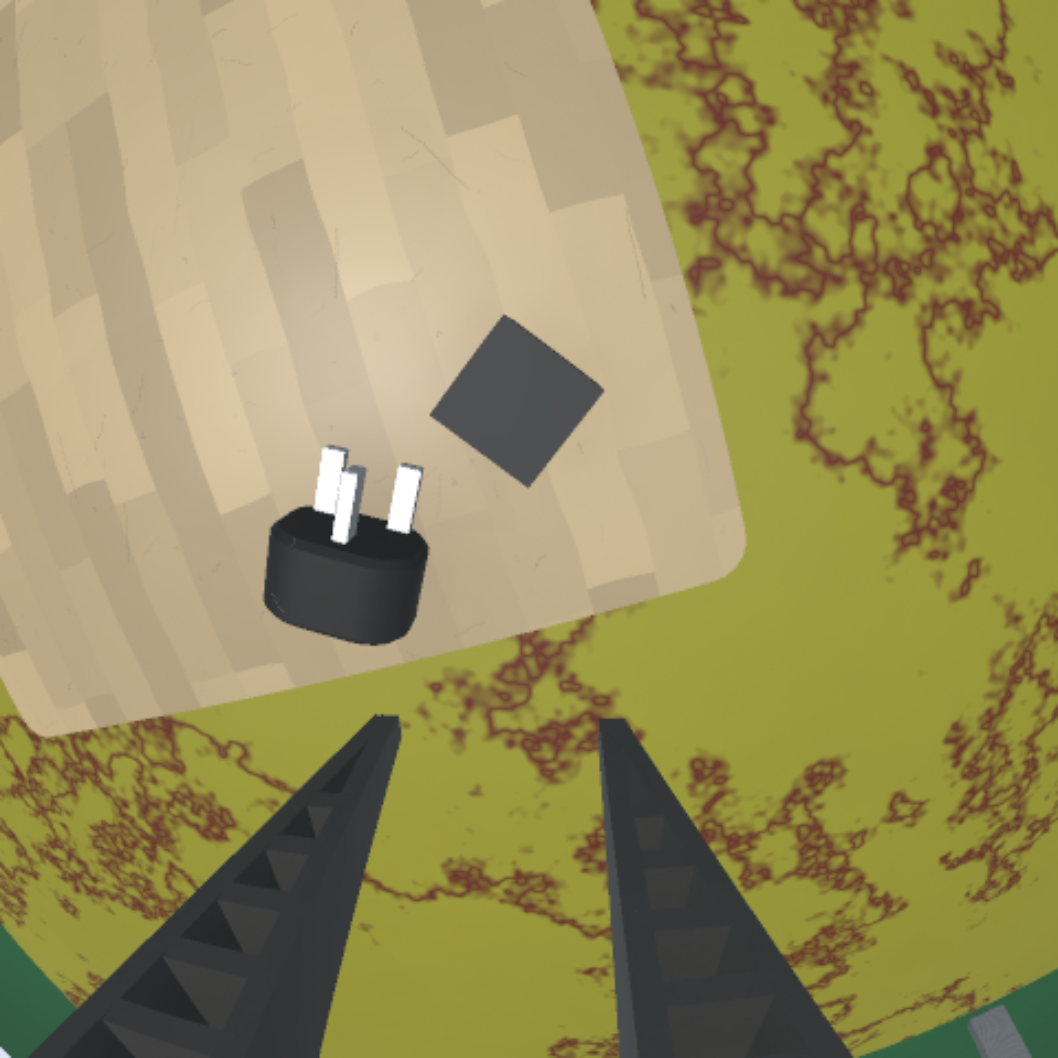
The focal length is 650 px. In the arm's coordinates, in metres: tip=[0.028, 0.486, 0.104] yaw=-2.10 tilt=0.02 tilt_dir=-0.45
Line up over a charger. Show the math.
Charger: at (347, 563)
Spot straight below the gripper: (521, 571)
Error right in the picture ≈ -0.040 m
Error up in the picture ≈ 0.015 m
Picture right, in the arm's axes = (cos(yaw), sin(yaw)) = (cos(-2.10), sin(-2.10)) = (-0.505, -0.863)
Picture up, in the arm's axes = (-sin(yaw), cos(yaw)) = (0.863, -0.505)
Move = error right * picture right + error up * picture up = -0.040 * (-0.505, -0.863) + 0.015 * (0.863, -0.505) = (0.033, 0.027) m
Target = tip + move = (0.028, 0.486) + (0.033, 0.027) = (0.061, 0.513) m
Length of the move = sqrt(0.033^2 + 0.027^2) = 0.043 m
Lined up already (within 0.02 m)? 0.043 >= 0.02, so no
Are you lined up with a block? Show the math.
Block: at (516, 400)
Spot straight below the gripper: (521, 571)
Error right in the picture ≈ 0.001 m
Error up in the picture ≈ 0.053 m
Picture right, in the arm's axes = (cos(yaw), sin(yaw)) = (cos(-2.10), sin(-2.10)) = (-0.505, -0.863)
Picture up, in the arm's axes = (-sin(yaw), cos(yaw)) = (0.863, -0.505)
Move = error right * picture right + error up * picture up = 0.001 * (-0.505, -0.863) + 0.053 * (0.863, -0.505) = (0.045, -0.028) m
Target = tip + move = (0.028, 0.486) + (0.045, -0.028) = (0.073, 0.458) m
Length of the move = sqrt(0.045^2 + (-0.028)^2) = 0.053 m
Lined up (within 0.02 m)? 0.053 >= 0.02, so no
